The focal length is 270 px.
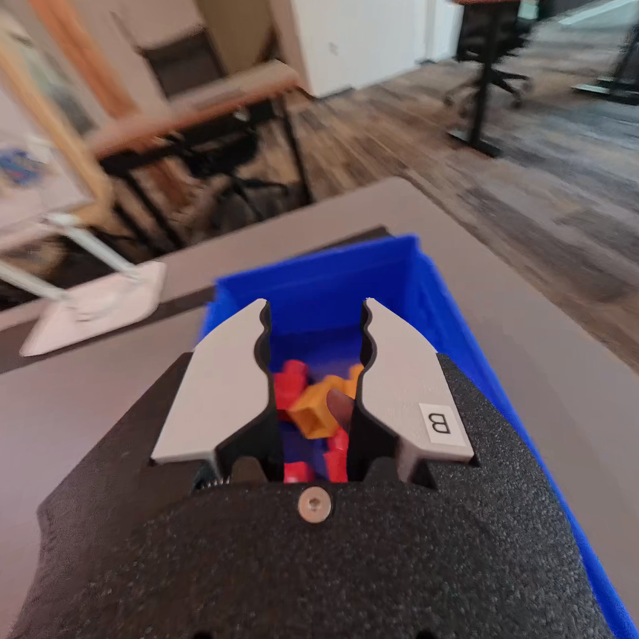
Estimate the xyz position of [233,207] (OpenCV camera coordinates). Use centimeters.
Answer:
(-73.6, -95.8, 229.3)

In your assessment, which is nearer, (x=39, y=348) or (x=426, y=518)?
(x=426, y=518)

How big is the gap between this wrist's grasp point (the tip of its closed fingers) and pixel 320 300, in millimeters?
163

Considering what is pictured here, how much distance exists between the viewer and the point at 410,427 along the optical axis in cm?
6.9

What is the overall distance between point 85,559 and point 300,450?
225 mm

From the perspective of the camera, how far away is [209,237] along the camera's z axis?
2.064 m

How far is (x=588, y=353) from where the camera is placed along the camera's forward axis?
249 mm

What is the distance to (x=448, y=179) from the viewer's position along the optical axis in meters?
1.779

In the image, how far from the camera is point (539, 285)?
1123 mm

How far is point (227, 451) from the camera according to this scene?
64 mm

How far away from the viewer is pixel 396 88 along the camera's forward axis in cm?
331.3

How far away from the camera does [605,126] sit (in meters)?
1.737

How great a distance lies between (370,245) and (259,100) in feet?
4.770

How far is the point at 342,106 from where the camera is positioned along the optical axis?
132.46 inches

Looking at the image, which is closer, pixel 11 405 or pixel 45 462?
pixel 45 462

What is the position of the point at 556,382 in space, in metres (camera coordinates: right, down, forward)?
(0.213, 0.057, 0.241)

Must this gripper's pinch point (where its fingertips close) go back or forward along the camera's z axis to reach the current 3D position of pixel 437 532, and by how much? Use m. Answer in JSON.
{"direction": "back", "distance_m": 0.098}

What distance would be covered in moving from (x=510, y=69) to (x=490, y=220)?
8.626ft

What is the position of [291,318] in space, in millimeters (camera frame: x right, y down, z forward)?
(-34, -1, 325)

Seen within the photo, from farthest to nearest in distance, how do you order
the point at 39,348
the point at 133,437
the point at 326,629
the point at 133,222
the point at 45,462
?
the point at 133,222, the point at 39,348, the point at 45,462, the point at 133,437, the point at 326,629

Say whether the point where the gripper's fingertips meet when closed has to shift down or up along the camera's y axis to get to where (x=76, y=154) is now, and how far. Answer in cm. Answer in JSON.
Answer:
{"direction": "up", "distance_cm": 18.8}

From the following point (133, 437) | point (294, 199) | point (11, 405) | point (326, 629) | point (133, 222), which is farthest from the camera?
point (294, 199)

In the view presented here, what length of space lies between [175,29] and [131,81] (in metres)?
1.152

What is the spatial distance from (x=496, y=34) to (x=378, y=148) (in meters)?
0.972

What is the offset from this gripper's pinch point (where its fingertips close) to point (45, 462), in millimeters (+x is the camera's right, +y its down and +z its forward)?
(-318, 175, 169)

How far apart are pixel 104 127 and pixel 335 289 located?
6.993ft

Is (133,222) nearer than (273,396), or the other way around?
(273,396)
